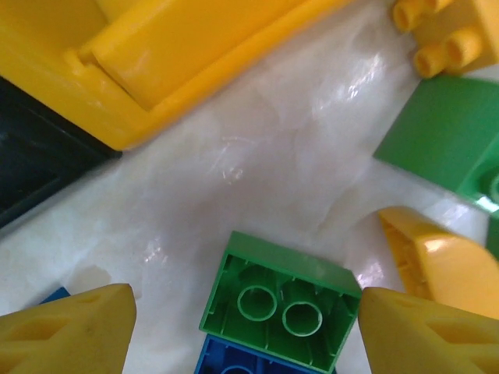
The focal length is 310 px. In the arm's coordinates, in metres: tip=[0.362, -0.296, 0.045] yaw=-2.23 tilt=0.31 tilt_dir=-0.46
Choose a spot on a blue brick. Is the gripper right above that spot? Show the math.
Blue brick: at (257, 362)
Where the gripper would land: (248, 288)
Gap right in the picture ≈ 0.004 m
Gap up in the picture ≈ -0.031 m
Picture right, in the arm's axes = (cos(yaw), sin(yaw)) = (cos(-2.23), sin(-2.23)) = (-0.612, -0.790)
Picture up, in the arm's axes = (-sin(yaw), cos(yaw)) = (0.790, -0.612)
Move = gap right × picture right + gap up × picture up = 0.004 × (-0.612, -0.790) + (-0.031) × (0.790, -0.612) = (-0.027, 0.016) m
New position = tip + move = (0.362, -0.296) + (-0.027, 0.016) = (0.335, -0.280) m
Length of the move = √((-0.027)² + 0.016²) = 0.031 m
Lined up (within 0.02 m)? 0.031 ≥ 0.02, so no
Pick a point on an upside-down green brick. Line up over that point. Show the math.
Upside-down green brick: at (281, 300)
Where the gripper would land: (248, 288)
Gap right in the picture ≈ 0.011 m
Gap up in the picture ≈ -0.008 m
Picture right, in the arm's axes = (cos(yaw), sin(yaw)) = (cos(-2.23), sin(-2.23)) = (-0.612, -0.790)
Picture up, in the arm's axes = (-sin(yaw), cos(yaw)) = (0.790, -0.612)
Move = gap right × picture right + gap up × picture up = 0.011 × (-0.612, -0.790) + (-0.008) × (0.790, -0.612) = (-0.013, -0.004) m
New position = tip + move = (0.362, -0.296) + (-0.013, -0.004) = (0.349, -0.300) m
Length of the move = √((-0.013)² + (-0.004)²) = 0.014 m
Already lined up (within 0.02 m)? 0.014 < 0.02, so yes
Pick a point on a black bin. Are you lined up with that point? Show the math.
Black bin: at (31, 164)
Where the gripper would land: (248, 288)
Gap right in the picture ≈ -0.057 m
Gap up in the picture ≈ 0.042 m
Picture right, in the arm's axes = (cos(yaw), sin(yaw)) = (cos(-2.23), sin(-2.23)) = (-0.612, -0.790)
Picture up, in the arm's axes = (-sin(yaw), cos(yaw)) = (0.790, -0.612)
Move = gap right × picture right + gap up × picture up = -0.057 × (-0.612, -0.790) + 0.042 × (0.790, -0.612) = (0.068, 0.019) m
New position = tip + move = (0.362, -0.296) + (0.068, 0.019) = (0.430, -0.277) m
Length of the move = √(0.068² + 0.019²) = 0.071 m
Lined up (within 0.02 m)? 0.071 ≥ 0.02, so no
